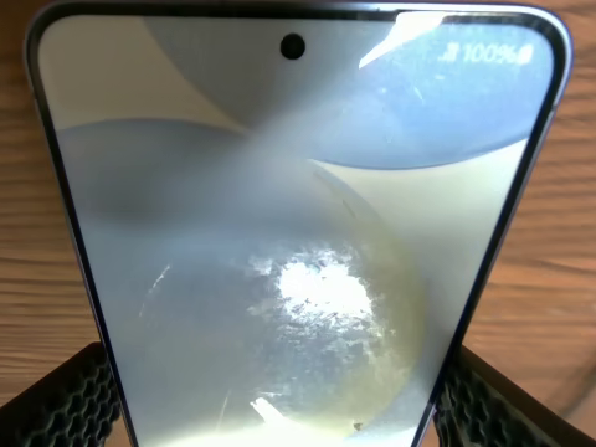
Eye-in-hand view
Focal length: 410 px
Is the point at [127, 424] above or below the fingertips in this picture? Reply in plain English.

In the picture, the point at [127, 424] is below the fingertips.

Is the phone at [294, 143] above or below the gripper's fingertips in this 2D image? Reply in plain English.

In the 2D image, the phone at [294, 143] is above the gripper's fingertips.

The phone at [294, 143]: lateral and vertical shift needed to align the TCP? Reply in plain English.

Move the gripper 6 mm to the right and 57 mm up.

